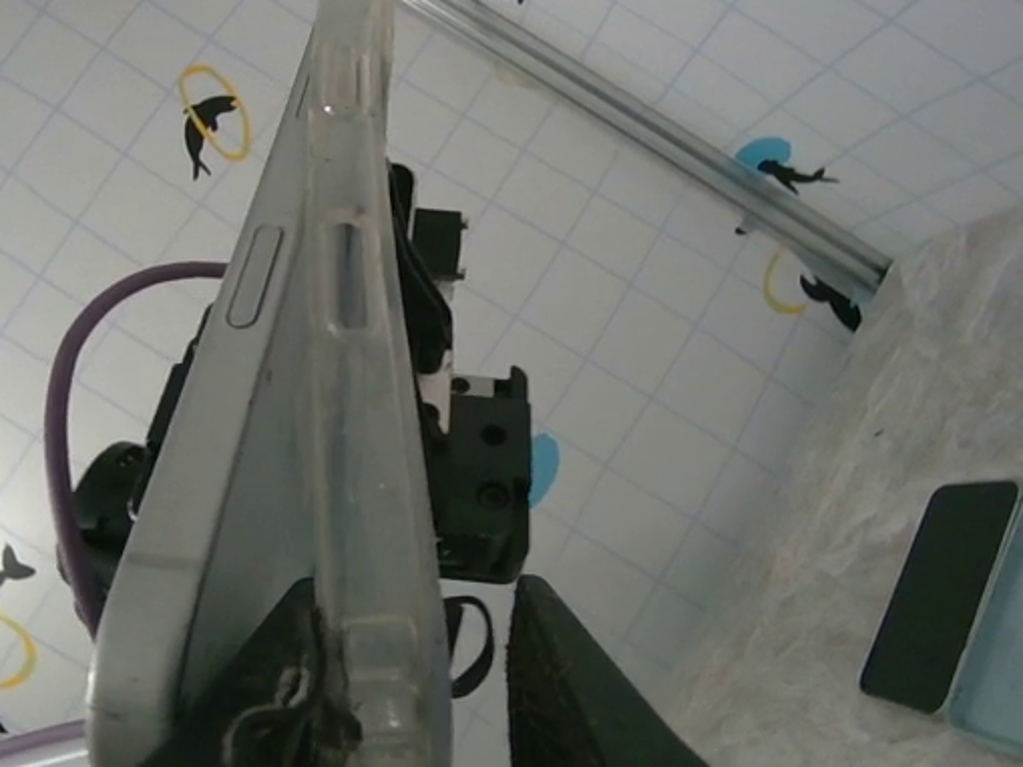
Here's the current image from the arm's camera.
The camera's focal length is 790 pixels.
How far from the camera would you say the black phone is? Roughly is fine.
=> The camera is 0.46 metres from the black phone.
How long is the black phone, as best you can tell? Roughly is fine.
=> My estimate is 0.14 metres.
